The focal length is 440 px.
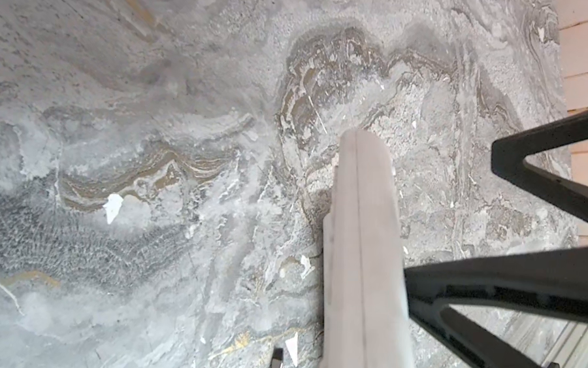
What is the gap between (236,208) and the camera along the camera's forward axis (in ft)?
0.85

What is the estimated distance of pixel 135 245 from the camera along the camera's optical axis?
0.744 ft

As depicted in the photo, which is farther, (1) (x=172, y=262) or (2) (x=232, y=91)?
(2) (x=232, y=91)

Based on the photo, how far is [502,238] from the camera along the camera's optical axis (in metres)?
0.46

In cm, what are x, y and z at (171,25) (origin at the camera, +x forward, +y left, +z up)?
(24.3, 5.8, 7.4)

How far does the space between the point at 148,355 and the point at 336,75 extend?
0.20 meters

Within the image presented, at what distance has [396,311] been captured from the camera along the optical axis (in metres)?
0.09

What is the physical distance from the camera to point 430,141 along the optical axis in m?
0.38

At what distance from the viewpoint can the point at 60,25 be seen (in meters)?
0.21

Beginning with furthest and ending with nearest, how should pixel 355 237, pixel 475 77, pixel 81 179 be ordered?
pixel 475 77, pixel 81 179, pixel 355 237

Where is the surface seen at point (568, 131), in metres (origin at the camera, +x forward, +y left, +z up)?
(0.164, -0.113, 0.020)

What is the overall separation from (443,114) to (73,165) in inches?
11.69

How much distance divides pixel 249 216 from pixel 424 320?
6.01 inches

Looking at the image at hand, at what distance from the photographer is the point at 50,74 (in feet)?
0.69

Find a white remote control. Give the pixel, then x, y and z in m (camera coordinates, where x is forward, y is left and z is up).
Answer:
(367,326), at (0.086, -0.015, -0.027)

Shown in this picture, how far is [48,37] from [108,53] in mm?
23

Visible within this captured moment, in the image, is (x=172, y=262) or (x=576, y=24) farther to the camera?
(x=576, y=24)

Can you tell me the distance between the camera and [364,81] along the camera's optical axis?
327 millimetres
